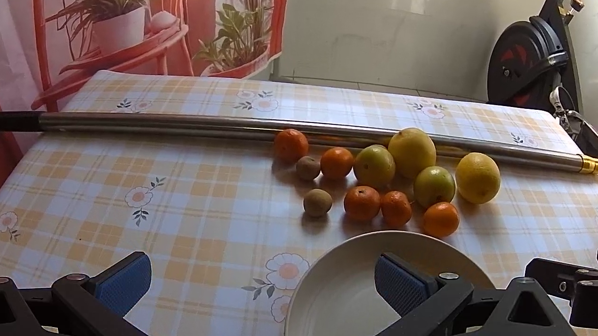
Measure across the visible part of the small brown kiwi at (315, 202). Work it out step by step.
True size: about 2.8 cm
Edge pixels: (303, 202), (332, 202)
Size in the image = 332 - 303 = 29 px
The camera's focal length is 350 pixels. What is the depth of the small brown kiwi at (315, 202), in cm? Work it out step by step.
Distance from the camera = focal length * true size / size in the image = 350 * 2.8 / 29 = 33.8 cm
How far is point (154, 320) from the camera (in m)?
0.261
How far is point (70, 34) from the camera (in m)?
0.580
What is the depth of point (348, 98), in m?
0.519
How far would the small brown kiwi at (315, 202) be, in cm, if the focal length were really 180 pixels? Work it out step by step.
Distance from the camera = focal length * true size / size in the image = 180 * 2.8 / 29 = 17.4 cm
